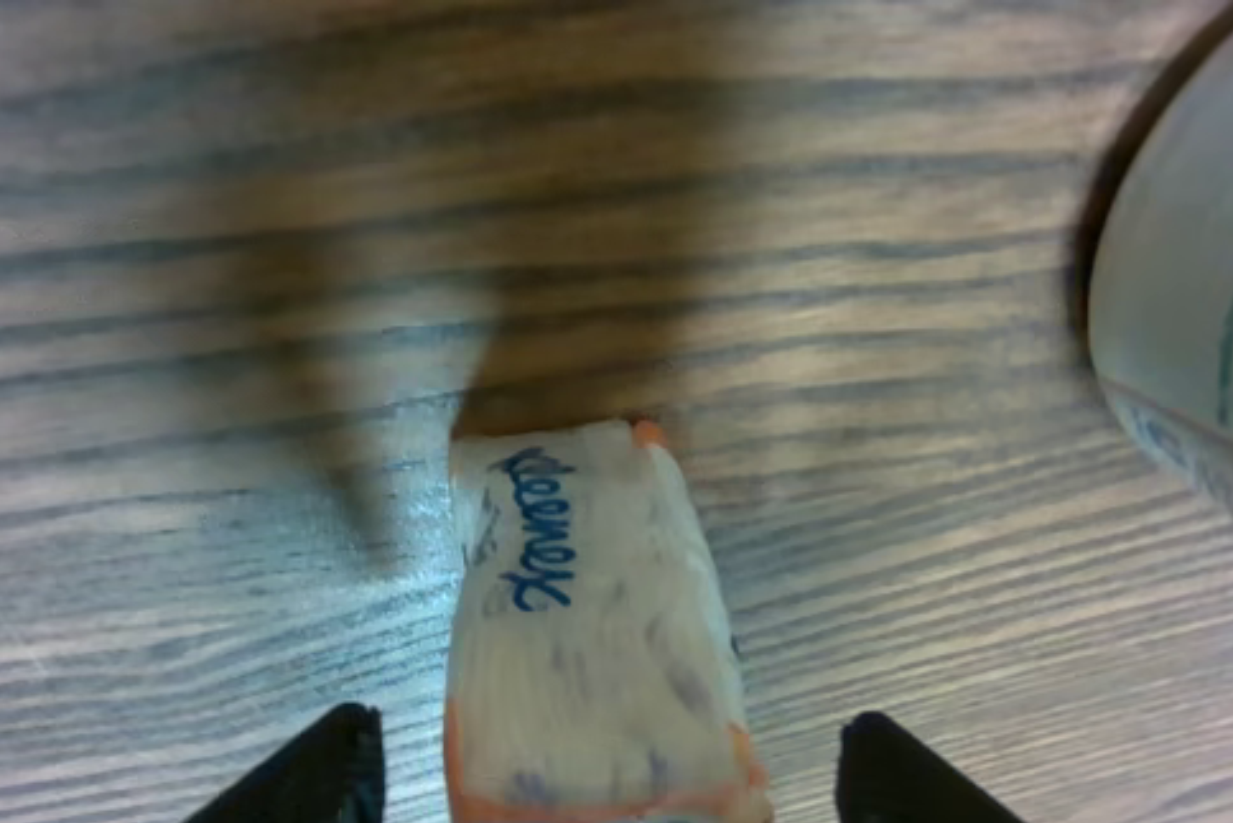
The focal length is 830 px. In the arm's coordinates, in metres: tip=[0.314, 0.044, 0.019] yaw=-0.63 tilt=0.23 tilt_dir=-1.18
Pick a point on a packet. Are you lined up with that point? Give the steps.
Packet: at (607, 780)
Where the gripper would land: (583, 607)
Gap right in the image ≈ -0.004 m
Gap up in the image ≈ 0.023 m, ignoring height (the point only appears below the landing spot because of the viewpoint)
Image right, in the arm's axes = (cos(yaw), sin(yaw)) = (cos(-0.63), sin(-0.63)) = (0.808, -0.589)
Image up, in the arm's axes = (-sin(yaw), cos(yaw)) = (0.589, 0.808)
Move = gap right · image right + gap up · image up = -0.004 · (0.808, -0.589) + 0.023 · (0.589, 0.808) = (0.010, 0.021) m
Goal = tip + move = (0.314, 0.044) + (0.010, 0.021) = (0.324, 0.065) m
Distance to move = √(0.010² + 0.021²) = 0.023 m
Lined up (within 0.02 m)? 0.023 ≥ 0.02, so no
